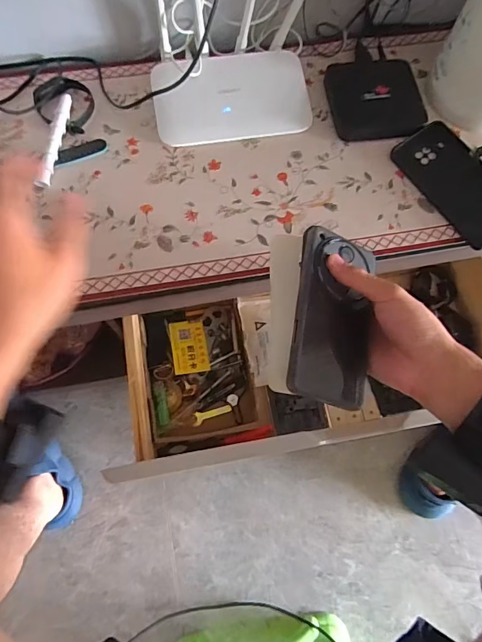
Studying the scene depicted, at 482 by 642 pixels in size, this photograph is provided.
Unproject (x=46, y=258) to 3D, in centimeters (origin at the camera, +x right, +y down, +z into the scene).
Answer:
(-14.2, -4.5, 31.0)

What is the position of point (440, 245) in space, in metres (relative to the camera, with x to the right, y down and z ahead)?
(0.240, -0.090, 0.511)

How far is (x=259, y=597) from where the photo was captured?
0.751 meters

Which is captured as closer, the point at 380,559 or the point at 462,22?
the point at 462,22

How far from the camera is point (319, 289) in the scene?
0.390 metres

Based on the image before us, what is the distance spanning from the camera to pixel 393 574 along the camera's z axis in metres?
0.761

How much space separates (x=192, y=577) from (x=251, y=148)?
28.19 inches

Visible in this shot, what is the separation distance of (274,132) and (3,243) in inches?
15.12

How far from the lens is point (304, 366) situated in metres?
0.363

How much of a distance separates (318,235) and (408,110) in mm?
278

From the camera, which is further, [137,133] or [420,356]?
[137,133]

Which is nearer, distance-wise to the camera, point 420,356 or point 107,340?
point 420,356

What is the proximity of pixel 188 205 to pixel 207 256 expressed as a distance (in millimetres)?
72

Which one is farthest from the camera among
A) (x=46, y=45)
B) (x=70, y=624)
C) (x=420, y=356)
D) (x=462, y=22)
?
(x=70, y=624)

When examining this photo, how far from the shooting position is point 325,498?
0.799 m

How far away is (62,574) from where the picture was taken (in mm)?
747

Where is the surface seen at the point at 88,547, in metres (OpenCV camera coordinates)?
(-0.276, 0.408, 0.767)

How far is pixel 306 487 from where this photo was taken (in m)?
0.803

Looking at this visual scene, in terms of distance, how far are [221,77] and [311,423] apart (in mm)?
495

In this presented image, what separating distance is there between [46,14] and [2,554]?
0.627 m

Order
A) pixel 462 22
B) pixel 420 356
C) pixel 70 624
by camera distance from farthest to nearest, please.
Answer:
pixel 70 624, pixel 462 22, pixel 420 356

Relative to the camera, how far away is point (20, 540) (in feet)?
1.632

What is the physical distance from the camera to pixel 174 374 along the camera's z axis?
2.160 ft
